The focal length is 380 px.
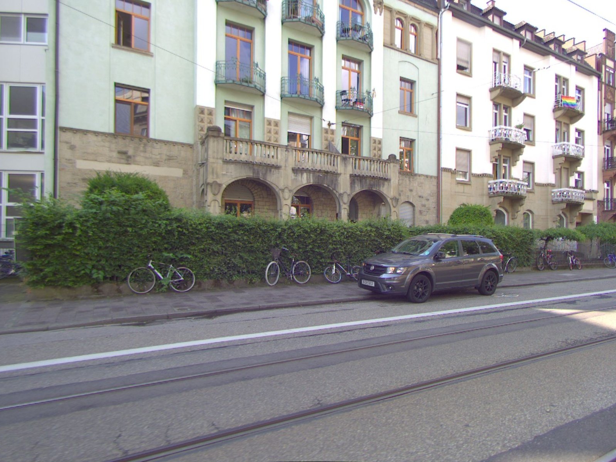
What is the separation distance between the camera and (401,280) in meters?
9.36

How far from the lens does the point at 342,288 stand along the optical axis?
10.8m

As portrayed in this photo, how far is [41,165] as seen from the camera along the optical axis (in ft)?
55.2

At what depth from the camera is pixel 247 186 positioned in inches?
687

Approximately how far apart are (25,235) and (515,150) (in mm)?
28243

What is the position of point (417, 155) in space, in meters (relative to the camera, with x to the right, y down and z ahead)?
(6.73, -4.41, 23.04)

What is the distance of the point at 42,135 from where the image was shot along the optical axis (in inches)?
666

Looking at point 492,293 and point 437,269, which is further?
point 492,293

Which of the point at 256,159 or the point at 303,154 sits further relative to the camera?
the point at 303,154

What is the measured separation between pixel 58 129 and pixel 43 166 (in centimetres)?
143

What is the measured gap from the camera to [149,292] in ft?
31.3

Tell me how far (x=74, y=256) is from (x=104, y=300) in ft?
5.17

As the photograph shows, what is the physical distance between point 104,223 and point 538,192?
30673 mm

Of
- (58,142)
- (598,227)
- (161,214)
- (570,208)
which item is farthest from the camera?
(570,208)

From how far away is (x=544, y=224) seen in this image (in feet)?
77.5

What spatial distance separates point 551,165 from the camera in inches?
1161

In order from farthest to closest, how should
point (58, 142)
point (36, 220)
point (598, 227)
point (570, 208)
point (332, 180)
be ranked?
point (570, 208) → point (598, 227) → point (332, 180) → point (58, 142) → point (36, 220)

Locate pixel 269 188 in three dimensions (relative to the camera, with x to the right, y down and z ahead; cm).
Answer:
(-177, -190, 1776)

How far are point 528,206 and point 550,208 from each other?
2.17m

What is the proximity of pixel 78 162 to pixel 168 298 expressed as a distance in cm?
882

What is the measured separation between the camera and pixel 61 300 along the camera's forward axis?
8557mm

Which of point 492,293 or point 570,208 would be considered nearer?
point 492,293

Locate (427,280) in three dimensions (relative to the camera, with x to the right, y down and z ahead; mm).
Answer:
(3141, 1257, 9913)
